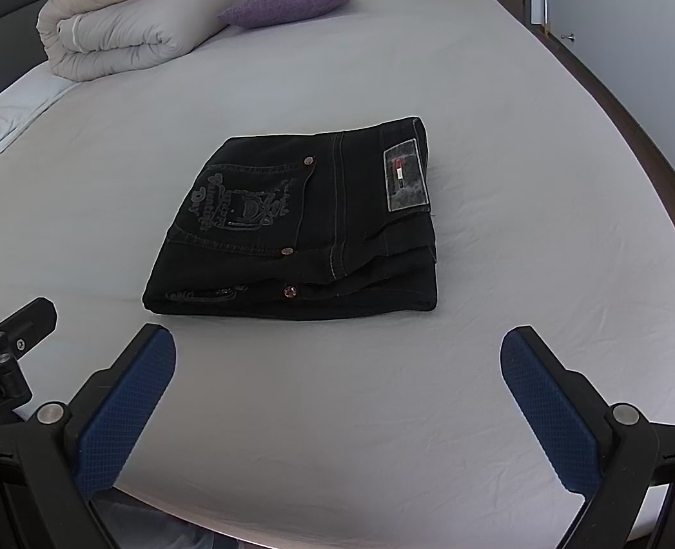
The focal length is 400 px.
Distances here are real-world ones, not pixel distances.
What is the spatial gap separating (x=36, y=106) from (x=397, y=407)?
4.885 ft

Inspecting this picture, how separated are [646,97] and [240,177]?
202.9 centimetres

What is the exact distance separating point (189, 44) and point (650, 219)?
1.218m

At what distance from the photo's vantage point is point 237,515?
22.6 cm

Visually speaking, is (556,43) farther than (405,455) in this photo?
Yes

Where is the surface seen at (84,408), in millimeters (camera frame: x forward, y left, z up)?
(73, 56, -32)

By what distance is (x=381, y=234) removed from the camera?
0.327 m

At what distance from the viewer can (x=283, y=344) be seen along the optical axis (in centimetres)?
31.3

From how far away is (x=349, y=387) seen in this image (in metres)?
0.281

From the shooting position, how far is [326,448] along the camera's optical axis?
0.253 meters

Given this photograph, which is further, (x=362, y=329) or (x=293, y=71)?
(x=293, y=71)

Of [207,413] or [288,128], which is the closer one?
[207,413]

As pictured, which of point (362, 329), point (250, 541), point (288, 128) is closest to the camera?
point (250, 541)

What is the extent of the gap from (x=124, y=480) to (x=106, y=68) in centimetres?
128.6

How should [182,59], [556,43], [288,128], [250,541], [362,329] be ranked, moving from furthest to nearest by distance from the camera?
[556,43]
[182,59]
[288,128]
[362,329]
[250,541]

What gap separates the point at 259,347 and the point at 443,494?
17.9 cm

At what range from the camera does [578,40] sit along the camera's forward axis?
1.975m

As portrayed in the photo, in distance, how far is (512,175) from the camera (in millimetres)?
399

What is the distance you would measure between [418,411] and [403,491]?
0.058 meters

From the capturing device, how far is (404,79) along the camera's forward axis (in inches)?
23.90

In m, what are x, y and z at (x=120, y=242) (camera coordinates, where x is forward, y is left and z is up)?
(0.433, 0.264, 0.030)

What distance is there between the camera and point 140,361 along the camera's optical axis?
0.093 metres

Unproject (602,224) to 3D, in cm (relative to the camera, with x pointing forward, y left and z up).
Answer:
(33.0, -26.4, 4.0)
